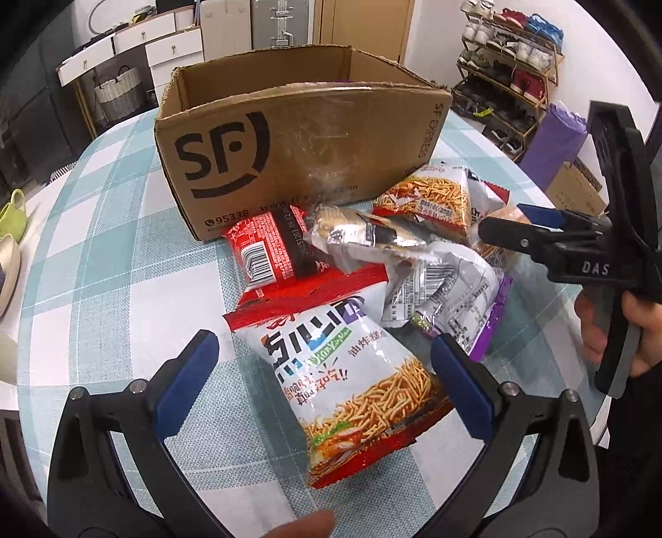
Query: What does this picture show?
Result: Several snack packets lie beside an open box on a checked tablecloth, with black gripper jaws in the foreground and a hand holding a black device at the right.
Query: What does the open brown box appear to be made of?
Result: Corrugated cardboard
Query: From the camera, how far is the spot at pixel <264, 472>?
Result: roughly 0.116 meters
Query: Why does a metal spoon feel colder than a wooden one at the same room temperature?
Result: Metal conducts heat away from your hand faster than wood does.
Query: Next, the distance between the spot at pixel <481, 113> and the spot at pixel <308, 179>.
Result: roughly 1.628 meters
Query: quick q: the noodle-snack bag at <352, 385> under 0.2 meters from the cam?
Result: yep
